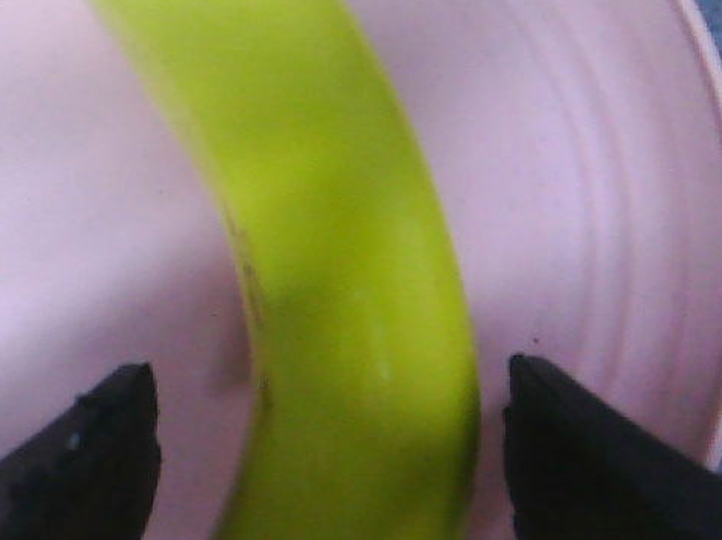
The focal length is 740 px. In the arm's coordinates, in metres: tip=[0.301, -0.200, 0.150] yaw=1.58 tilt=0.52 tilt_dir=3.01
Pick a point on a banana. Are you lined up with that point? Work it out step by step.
Banana: at (338, 533)
Spot straight below the gripper: (326, 448)
Gap right in the picture ~ 0.003 m
Gap up in the picture ~ -0.013 m
Picture right, in the arm's axes = (cos(yaw), sin(yaw)) = (cos(1.58), sin(1.58)) = (-0.009, 1.000)
Picture up, in the arm's axes = (-sin(yaw), cos(yaw)) = (-1.000, -0.009)
Move = gap right * picture right + gap up * picture up = 0.003 * (-0.009, 1.000) + (-0.013) * (-1.000, -0.009) = (0.013, 0.003) m
New position = tip + move = (0.301, -0.200) + (0.013, 0.003) = (0.314, -0.197) m
Distance to move = sqrt(0.013**2 + 0.003**2) = 0.013 m
Lined up (within 0.02 m)? 0.013 < 0.02, so yes
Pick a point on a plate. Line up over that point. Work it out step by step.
Plate: at (35, 238)
Spot straight below the gripper: (326, 448)
Gap right in the picture ~ -0.054 m
Gap up in the picture ~ 0.034 m
Picture right, in the arm's axes = (cos(yaw), sin(yaw)) = (cos(1.58), sin(1.58)) = (-0.009, 1.000)
Picture up, in the arm's axes = (-sin(yaw), cos(yaw)) = (-1.000, -0.009)
Move = gap right * picture right + gap up * picture up = -0.054 * (-0.009, 1.000) + 0.034 * (-1.000, -0.009) = (-0.034, -0.054) m
New position = tip + move = (0.301, -0.200) + (-0.034, -0.054) = (0.267, -0.254) m
Distance to move = sqrt((-0.034)**2 + (-0.054)**2) = 0.064 m
Lined up before the move (within 0.02 m)? 0.064 >= 0.02, so no
